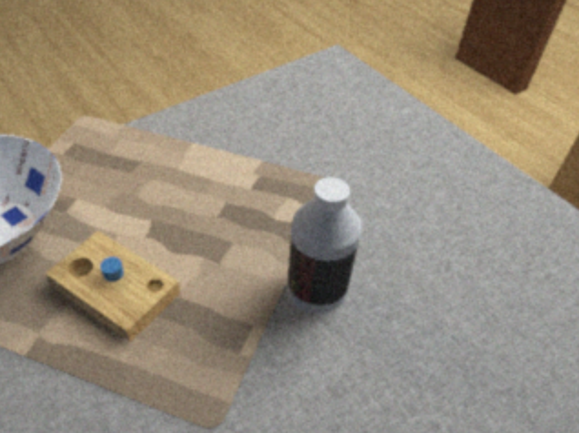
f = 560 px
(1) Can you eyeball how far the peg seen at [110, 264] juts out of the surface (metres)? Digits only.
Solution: 0.015
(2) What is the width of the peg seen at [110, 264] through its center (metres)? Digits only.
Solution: 0.022
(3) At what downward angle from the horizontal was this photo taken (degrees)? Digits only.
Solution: 45
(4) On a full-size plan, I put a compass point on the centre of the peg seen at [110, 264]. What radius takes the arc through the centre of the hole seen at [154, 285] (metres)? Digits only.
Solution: 0.047
